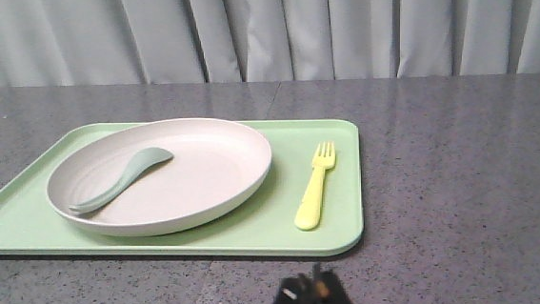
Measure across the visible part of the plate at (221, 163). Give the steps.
True span ≈ 21.8 cm
Opposite edges: (50, 203), (270, 152)
Span in pixels = √((270 - 50)² + (203 - 152)²) = 226 px
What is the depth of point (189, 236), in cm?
42.5
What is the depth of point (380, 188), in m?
0.481
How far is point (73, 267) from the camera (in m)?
0.402
